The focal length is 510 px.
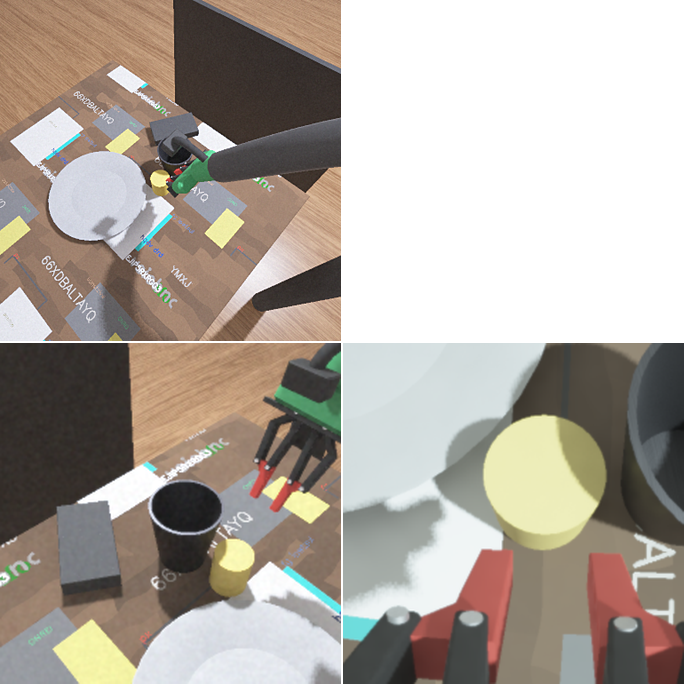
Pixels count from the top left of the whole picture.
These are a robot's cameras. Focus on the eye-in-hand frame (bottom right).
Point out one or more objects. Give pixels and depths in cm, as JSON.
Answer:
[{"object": "cylinder", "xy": [544, 480], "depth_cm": 20.0}]

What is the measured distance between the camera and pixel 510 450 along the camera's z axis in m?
0.203

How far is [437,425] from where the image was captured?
9.92 inches

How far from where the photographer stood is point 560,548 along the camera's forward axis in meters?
0.253

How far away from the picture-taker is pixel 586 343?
0.892 feet

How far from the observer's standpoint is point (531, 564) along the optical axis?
25.2cm
